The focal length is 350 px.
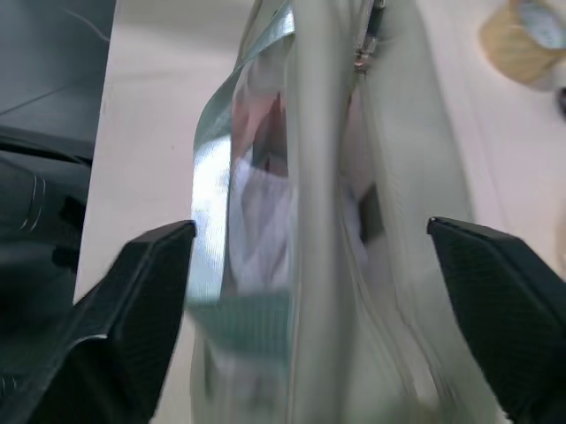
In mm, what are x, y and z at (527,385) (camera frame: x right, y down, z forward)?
(46, 33, 65)

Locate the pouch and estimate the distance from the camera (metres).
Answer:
(327,221), 0.097 metres

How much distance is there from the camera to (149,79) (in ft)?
0.96

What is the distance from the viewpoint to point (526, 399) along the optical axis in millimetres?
65

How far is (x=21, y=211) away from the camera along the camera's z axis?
40.5 centimetres

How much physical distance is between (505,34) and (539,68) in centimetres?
6.4

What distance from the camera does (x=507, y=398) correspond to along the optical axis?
7.0 cm

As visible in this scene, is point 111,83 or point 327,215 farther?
point 111,83

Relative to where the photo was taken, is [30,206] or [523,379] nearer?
[523,379]

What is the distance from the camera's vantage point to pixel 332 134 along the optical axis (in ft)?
0.35

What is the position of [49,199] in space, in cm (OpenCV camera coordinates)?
(-29.0, -1.6, 43.8)

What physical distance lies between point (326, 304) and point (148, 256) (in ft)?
0.15

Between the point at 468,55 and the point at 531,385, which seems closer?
the point at 531,385

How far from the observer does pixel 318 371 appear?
0.09 m

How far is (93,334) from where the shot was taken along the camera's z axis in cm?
5.6

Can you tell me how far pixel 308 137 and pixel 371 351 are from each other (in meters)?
0.07

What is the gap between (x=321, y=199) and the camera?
3.89 inches

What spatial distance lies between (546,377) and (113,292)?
0.08m
